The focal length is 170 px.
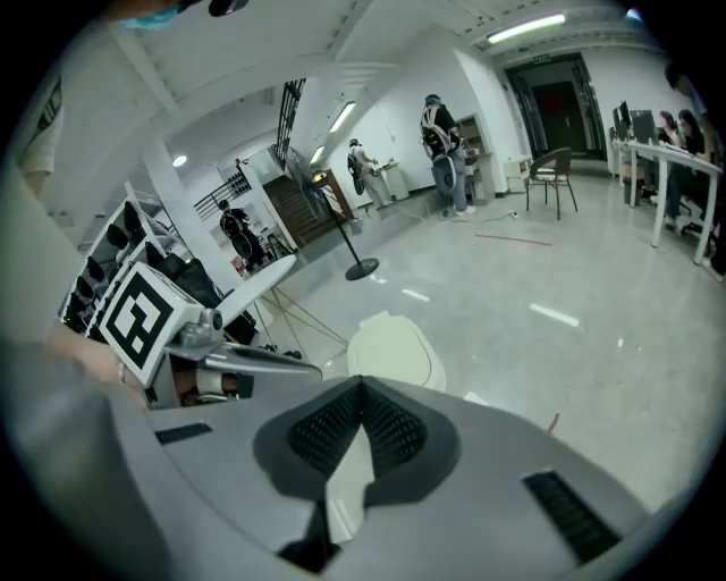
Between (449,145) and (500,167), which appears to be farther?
(500,167)

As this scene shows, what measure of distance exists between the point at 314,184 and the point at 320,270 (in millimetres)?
1032

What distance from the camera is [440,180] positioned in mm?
1952

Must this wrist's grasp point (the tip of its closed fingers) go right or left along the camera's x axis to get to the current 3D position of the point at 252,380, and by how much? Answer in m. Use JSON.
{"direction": "left", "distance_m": 0.085}

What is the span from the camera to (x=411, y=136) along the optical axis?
245.4cm

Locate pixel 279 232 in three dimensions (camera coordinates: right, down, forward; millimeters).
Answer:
(-1849, -1290, 3294)

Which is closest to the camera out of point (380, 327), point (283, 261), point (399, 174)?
point (380, 327)

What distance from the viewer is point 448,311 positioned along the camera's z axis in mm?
929

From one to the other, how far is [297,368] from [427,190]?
3.724 meters

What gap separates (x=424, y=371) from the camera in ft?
1.097

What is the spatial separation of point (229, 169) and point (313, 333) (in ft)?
24.779

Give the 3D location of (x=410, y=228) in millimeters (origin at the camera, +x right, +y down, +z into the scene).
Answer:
(637, -945, 2393)

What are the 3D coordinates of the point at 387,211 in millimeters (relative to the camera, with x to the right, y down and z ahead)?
(345, -1362, 2700)

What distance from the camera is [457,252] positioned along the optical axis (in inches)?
54.40

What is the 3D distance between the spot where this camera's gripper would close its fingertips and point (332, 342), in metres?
1.129

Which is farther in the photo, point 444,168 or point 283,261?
point 444,168

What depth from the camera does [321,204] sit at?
1441mm

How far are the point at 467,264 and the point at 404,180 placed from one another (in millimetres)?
3079

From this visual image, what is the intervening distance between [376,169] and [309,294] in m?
2.839

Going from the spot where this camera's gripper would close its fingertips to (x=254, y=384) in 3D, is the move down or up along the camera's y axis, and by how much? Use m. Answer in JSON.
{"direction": "down", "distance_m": 0.021}

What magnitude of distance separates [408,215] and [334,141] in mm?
3722

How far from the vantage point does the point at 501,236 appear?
126.0 centimetres

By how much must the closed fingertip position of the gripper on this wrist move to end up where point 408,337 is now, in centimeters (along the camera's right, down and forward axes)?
(11.6, 6.3, 32.1)

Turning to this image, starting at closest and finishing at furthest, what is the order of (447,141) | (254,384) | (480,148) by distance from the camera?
(254,384)
(447,141)
(480,148)

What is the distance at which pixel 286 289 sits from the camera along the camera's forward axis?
1957 mm

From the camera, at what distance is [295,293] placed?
2015 millimetres

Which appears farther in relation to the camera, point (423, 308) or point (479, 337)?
point (423, 308)
